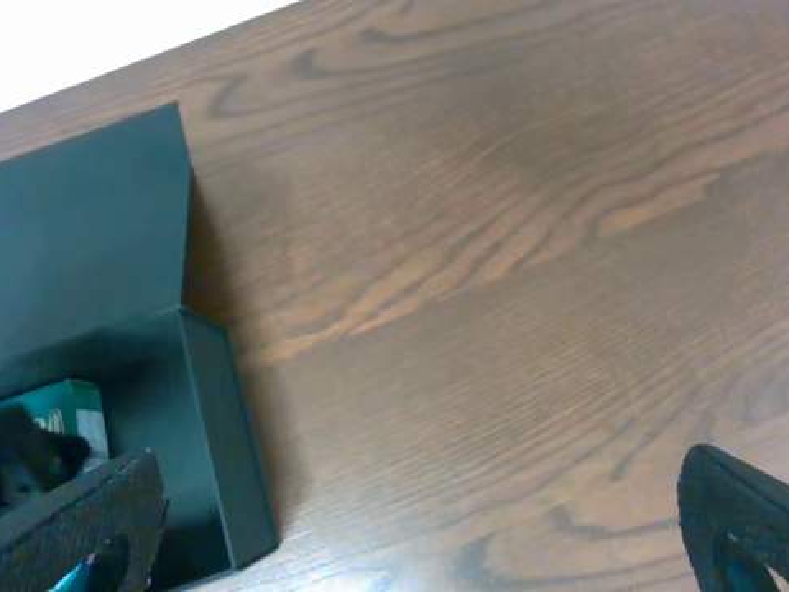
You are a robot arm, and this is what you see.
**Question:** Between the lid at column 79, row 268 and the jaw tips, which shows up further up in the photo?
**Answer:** The lid at column 79, row 268 is further up in the photo.

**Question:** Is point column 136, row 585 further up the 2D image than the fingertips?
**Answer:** No.

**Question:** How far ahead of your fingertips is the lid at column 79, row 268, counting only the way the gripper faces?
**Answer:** Something like 31.9cm.

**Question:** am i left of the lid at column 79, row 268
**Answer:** No.

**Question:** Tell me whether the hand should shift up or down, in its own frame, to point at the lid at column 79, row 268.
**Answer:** It's down in the gripper's frame.

